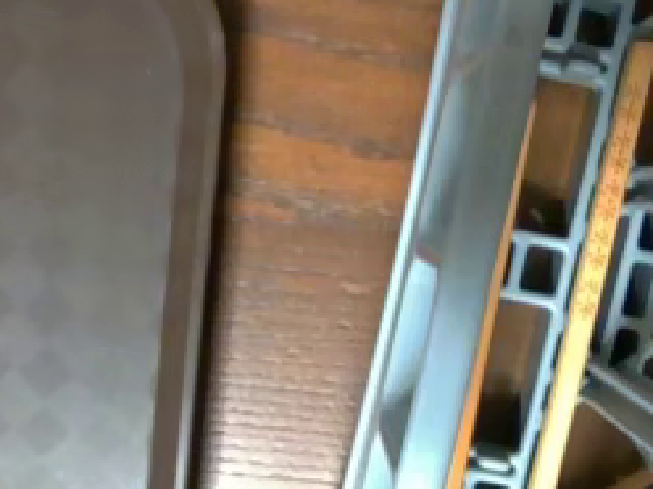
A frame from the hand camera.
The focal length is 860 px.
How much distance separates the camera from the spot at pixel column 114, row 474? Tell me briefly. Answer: Its depth is about 9.8 inches.
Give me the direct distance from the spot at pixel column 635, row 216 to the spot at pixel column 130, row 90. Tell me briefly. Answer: Around 5.6 inches, point to point.
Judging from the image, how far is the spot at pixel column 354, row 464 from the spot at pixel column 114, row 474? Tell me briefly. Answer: Looks like 2.8 inches.
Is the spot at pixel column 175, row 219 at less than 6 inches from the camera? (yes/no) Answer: no
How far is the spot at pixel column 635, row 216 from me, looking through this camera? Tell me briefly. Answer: Its depth is about 8.9 inches.
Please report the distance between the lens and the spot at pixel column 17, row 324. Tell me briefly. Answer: Approximately 9.8 inches.
